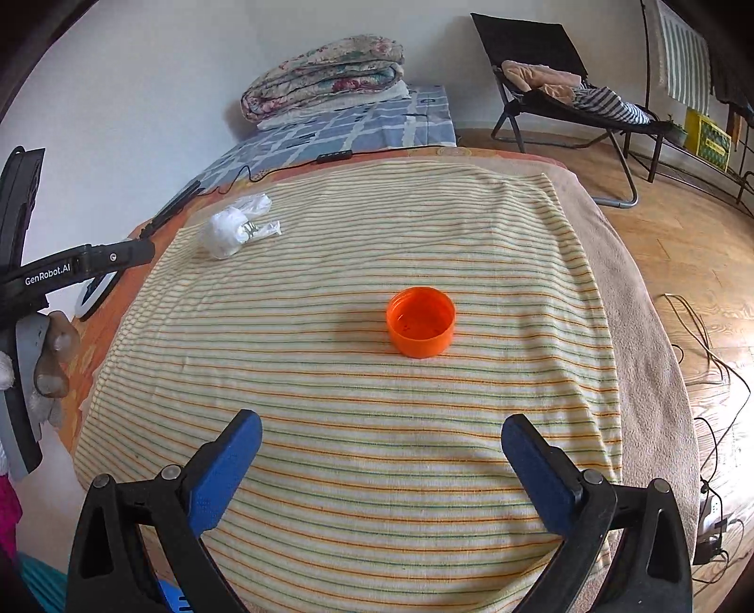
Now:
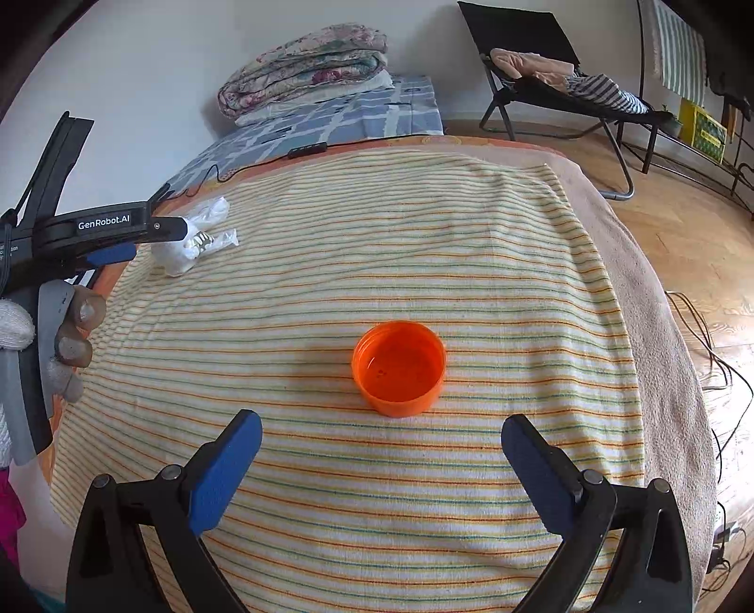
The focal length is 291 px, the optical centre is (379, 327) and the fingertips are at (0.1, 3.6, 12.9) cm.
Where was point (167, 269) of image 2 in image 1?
[213, 252]
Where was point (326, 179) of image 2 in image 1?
[356, 183]
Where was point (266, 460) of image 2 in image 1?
[311, 394]
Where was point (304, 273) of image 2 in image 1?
[341, 256]
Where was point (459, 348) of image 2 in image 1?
[465, 311]
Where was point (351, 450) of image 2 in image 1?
[381, 383]
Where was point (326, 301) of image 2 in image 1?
[361, 276]
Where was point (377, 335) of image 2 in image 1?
[405, 296]
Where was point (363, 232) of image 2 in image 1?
[389, 226]
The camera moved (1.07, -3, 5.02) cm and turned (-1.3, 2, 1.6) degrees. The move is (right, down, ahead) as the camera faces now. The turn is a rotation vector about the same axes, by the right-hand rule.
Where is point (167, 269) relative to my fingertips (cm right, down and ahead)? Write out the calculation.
Match in image 1: (213, 252)
Lens distortion: too large to triangulate
Depth ≈ 23.4 cm
Right of the camera ≈ -21.6 cm
Down from the camera ≈ -5.9 cm
Offset = (right, down, depth) - fingertips = (-21.6, -5.9, 23.4) - (0.1, 3.6, 12.9) = (-21.7, -9.5, 10.5) cm
Is that point where the fingertips would close? no
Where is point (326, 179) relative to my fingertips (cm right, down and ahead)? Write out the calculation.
Match in image 1: (356, 183)
Lens distortion: too large to triangulate
Depth ≈ 28.6 cm
Right of the camera ≈ -5.8 cm
Down from the camera ≈ -16.2 cm
Offset = (right, down, depth) - fingertips = (-5.8, -16.2, 28.6) - (0.1, 3.6, 12.9) = (-5.9, -19.8, 15.7) cm
Is that point where the fingertips would close? no
